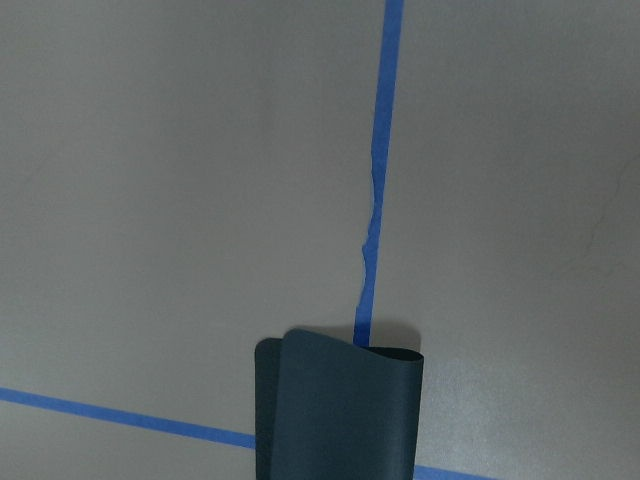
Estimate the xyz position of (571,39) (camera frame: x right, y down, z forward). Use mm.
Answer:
(132, -104, 241)

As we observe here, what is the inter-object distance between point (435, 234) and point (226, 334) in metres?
0.149

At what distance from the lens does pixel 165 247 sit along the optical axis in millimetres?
304

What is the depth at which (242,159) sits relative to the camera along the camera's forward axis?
285 mm

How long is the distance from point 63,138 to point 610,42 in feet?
1.086

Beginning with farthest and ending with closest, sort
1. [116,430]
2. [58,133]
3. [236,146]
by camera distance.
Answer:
1. [116,430]
2. [58,133]
3. [236,146]

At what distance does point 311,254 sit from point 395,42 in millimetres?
131

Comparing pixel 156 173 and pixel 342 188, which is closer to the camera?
pixel 342 188

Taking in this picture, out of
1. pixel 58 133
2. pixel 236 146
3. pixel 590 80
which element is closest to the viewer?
pixel 590 80

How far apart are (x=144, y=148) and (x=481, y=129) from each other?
20.6cm

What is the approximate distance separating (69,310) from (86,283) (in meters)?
0.026

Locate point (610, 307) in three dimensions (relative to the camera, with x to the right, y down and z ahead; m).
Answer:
(0.162, 0.039, 0.256)

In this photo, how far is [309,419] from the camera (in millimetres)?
291

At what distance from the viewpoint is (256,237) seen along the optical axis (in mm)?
291

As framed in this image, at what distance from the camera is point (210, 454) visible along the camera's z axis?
0.320m

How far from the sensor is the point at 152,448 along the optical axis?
0.329 metres

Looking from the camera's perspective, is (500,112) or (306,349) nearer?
(500,112)

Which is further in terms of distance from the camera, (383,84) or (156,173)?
(156,173)

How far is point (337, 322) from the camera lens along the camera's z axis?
0.946ft

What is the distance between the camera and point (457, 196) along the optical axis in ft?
0.863

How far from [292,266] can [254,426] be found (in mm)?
114

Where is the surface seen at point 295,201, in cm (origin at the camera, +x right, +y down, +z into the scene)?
(-1.5, -2.3, 28.2)

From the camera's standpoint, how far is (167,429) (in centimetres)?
32.4
